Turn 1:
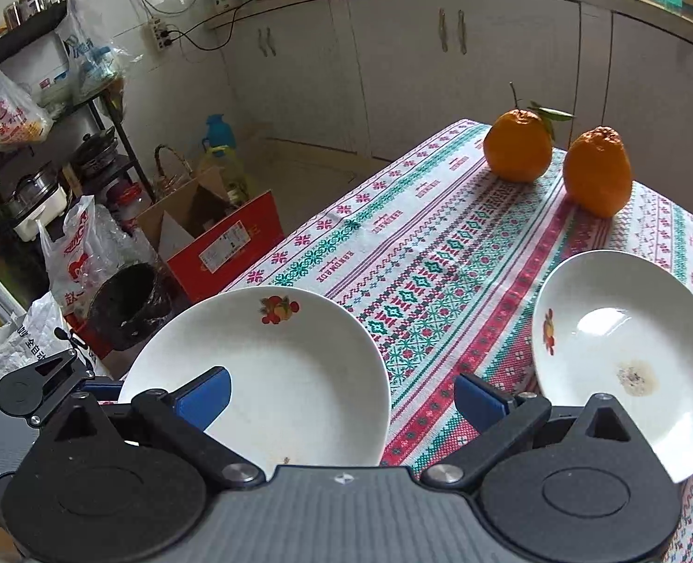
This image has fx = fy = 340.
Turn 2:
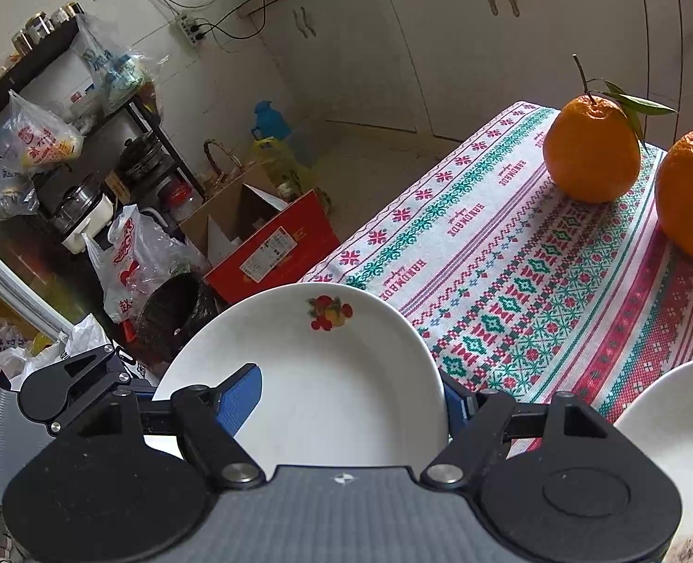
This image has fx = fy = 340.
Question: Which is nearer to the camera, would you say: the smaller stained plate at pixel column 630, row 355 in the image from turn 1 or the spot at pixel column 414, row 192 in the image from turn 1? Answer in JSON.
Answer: {"answer": "smaller stained plate at pixel column 630, row 355 in the image from turn 1"}

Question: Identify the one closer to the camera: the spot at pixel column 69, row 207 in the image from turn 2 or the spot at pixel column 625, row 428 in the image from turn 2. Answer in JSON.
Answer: {"answer": "spot at pixel column 625, row 428 in the image from turn 2"}

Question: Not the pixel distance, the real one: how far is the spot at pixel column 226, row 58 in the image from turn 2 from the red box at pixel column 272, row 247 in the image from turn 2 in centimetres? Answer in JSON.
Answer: {"answer_cm": 118.5}

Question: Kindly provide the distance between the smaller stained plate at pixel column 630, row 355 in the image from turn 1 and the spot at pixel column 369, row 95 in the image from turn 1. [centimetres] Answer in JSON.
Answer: {"answer_cm": 121.6}

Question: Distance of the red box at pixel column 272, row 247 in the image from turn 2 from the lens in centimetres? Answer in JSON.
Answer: {"answer_cm": 75.0}

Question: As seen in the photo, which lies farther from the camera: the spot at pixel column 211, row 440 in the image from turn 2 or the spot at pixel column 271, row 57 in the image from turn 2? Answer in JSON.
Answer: {"answer": "spot at pixel column 271, row 57 in the image from turn 2"}

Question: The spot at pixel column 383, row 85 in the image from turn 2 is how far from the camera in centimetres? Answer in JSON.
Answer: {"answer_cm": 115.8}

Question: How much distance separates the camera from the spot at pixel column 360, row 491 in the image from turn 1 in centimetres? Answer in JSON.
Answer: {"answer_cm": 5.1}

